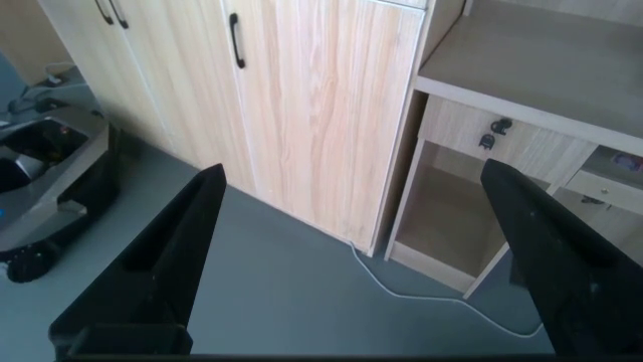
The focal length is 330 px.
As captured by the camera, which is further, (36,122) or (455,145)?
(36,122)

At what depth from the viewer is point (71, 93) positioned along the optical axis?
1544mm

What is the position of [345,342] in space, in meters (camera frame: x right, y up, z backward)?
(0.067, -0.449, -0.984)

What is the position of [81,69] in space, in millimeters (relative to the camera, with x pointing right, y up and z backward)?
(-864, 433, -1187)

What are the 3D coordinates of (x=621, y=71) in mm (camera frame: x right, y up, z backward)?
(578, 230, -645)

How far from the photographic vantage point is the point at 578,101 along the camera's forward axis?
1.916 ft

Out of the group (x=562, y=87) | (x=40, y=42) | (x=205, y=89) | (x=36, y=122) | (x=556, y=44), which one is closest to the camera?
(x=562, y=87)

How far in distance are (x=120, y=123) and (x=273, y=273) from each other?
87.9 centimetres

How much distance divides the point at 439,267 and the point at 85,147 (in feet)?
3.972

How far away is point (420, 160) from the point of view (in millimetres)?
798

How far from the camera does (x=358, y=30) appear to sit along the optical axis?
614 mm

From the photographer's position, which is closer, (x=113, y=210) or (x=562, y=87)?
(x=562, y=87)

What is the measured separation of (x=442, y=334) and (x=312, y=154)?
665 millimetres

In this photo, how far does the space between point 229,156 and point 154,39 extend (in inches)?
15.43

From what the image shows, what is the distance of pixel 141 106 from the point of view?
3.826 ft

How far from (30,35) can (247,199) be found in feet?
4.270

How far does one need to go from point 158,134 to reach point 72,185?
334 mm

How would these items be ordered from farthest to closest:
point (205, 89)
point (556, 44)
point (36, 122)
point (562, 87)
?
point (36, 122), point (205, 89), point (556, 44), point (562, 87)

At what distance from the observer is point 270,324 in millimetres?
1012

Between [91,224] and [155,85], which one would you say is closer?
[155,85]

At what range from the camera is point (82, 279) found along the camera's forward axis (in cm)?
106.6

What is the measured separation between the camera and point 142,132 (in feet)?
4.247

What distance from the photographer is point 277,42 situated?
0.714m
